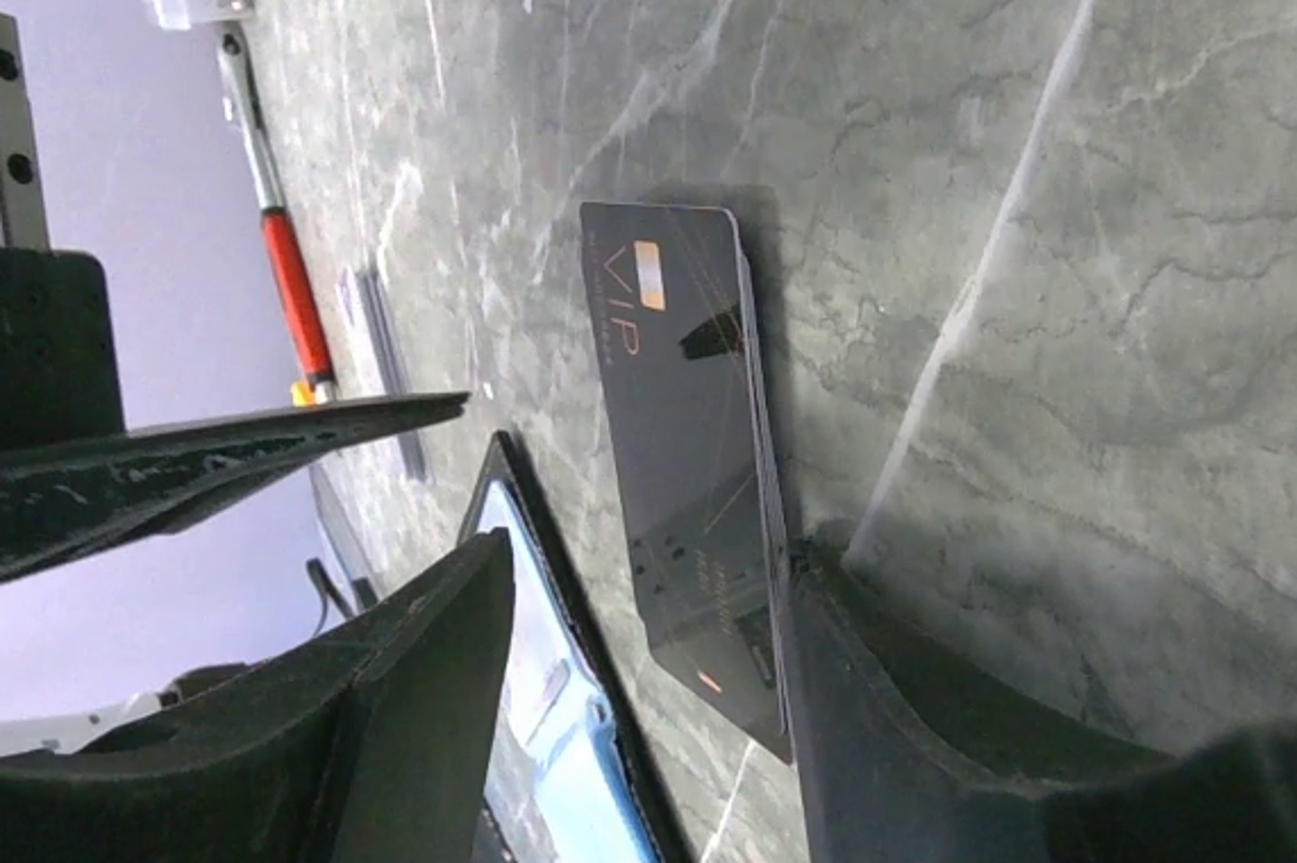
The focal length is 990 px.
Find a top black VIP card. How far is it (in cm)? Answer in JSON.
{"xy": [675, 341], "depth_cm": 16.5}
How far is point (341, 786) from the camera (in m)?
0.076
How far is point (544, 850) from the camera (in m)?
0.385
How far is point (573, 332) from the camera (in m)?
0.217
